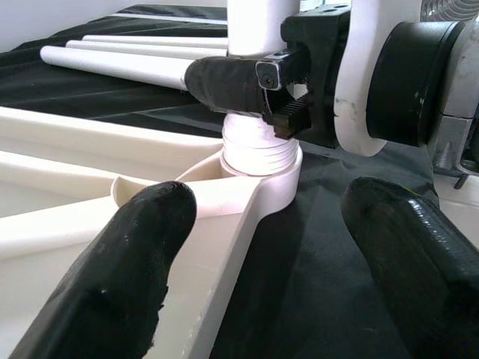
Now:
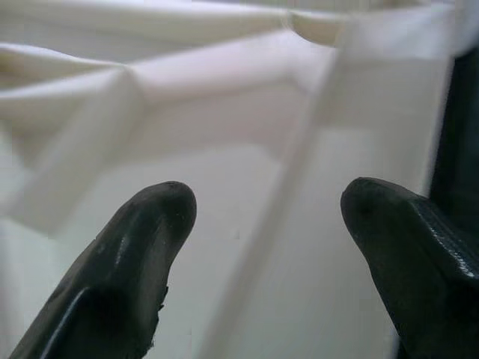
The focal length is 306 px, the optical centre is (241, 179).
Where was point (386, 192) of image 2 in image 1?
on the gripper
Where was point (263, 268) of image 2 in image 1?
out of view
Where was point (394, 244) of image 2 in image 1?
on the gripper
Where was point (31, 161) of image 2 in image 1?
out of view
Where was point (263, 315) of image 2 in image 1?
out of view
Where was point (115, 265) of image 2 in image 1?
on the gripper
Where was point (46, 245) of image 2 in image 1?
out of view
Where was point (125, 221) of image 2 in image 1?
on the gripper
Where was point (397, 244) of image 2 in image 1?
on the gripper
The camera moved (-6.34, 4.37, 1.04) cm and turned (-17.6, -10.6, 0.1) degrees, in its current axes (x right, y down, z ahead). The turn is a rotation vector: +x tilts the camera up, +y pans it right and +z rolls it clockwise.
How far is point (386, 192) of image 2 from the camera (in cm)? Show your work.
Match in image 1: it moves with the camera, so can't triangulate
Depth: about 7.9 cm
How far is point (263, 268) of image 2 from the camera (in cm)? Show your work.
Match in image 1: out of view, so can't triangulate
Depth: about 14.9 cm
